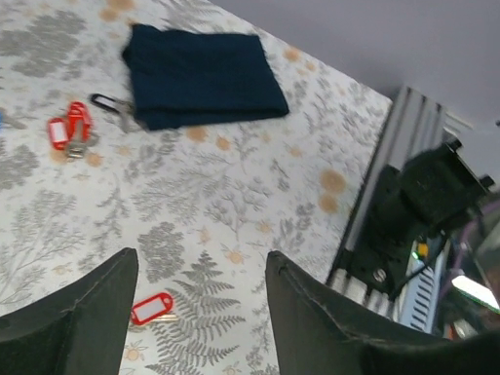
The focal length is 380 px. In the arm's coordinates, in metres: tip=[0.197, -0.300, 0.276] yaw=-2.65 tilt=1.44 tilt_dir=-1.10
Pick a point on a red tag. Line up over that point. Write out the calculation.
Red tag: pixel (157, 305)
Going straight down, the gripper lands at: (142, 370)
Offset right in the image ≈ 0.009 m
Offset up in the image ≈ 0.064 m
Image right, in the arm's axes = (cos(yaw), sin(yaw)) = (cos(-2.65), sin(-2.65)) = (-0.882, -0.472)
Image up, in the arm's axes = (-sin(yaw), cos(yaw)) = (0.472, -0.882)
Move = offset right × image right + offset up × image up = 0.009 × (-0.882, -0.472) + 0.064 × (0.472, -0.882) = (0.022, -0.061) m
New position = tip + move = (0.197, -0.300) + (0.022, -0.061) = (0.219, -0.361) m
Distance to move = √(0.022² + (-0.061)²) = 0.065 m
Lined up to begin with (within 0.02 m)? 0.065 ≥ 0.02, so no
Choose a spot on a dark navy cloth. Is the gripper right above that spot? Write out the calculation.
Dark navy cloth: pixel (191, 79)
Going straight down, the gripper lands at: (142, 370)
Offset right in the image ≈ 0.032 m
Offset up in the image ≈ 0.381 m
Image right, in the arm's axes = (cos(yaw), sin(yaw)) = (cos(-2.65), sin(-2.65)) = (-0.882, -0.472)
Image up, in the arm's axes = (-sin(yaw), cos(yaw)) = (0.472, -0.882)
Move = offset right × image right + offset up × image up = 0.032 × (-0.882, -0.472) + 0.381 × (0.472, -0.882) = (0.152, -0.351) m
New position = tip + move = (0.197, -0.300) + (0.152, -0.351) = (0.349, -0.651) m
Distance to move = √(0.152² + (-0.351)²) = 0.382 m
Lined up (within 0.02 m)? 0.382 ≥ 0.02, so no
